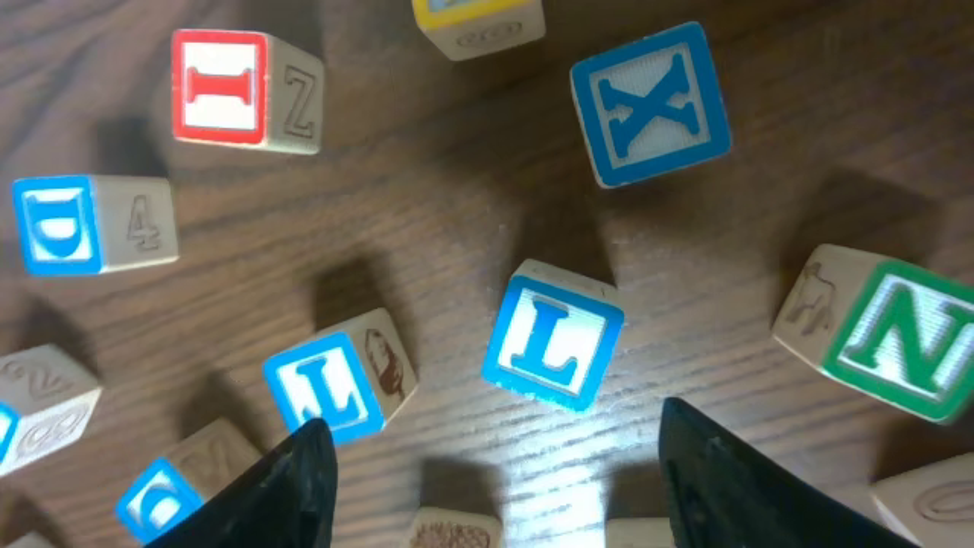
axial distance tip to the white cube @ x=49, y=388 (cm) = 7
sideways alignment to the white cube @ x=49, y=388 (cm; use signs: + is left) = 16
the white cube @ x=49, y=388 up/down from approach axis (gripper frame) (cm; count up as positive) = -4
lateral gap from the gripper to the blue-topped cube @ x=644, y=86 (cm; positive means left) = -4
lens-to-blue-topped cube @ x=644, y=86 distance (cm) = 11
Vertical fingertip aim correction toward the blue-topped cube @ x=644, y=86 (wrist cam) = up
